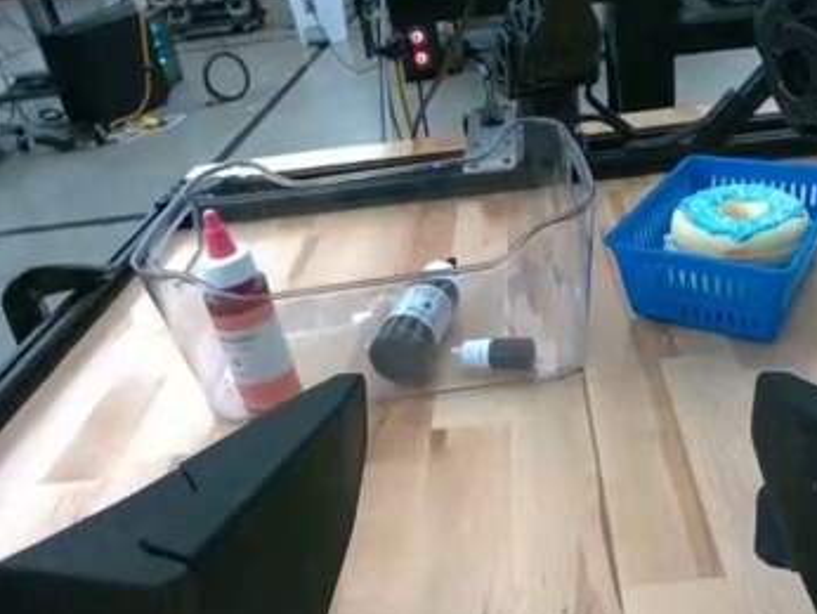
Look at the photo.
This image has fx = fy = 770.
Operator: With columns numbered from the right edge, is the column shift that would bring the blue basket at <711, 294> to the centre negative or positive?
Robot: positive
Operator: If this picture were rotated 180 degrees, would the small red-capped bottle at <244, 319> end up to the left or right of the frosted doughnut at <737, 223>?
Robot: right
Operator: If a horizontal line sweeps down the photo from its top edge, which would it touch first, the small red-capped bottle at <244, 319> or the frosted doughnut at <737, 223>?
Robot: the frosted doughnut
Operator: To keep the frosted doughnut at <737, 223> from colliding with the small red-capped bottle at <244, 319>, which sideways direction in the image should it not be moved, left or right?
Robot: left
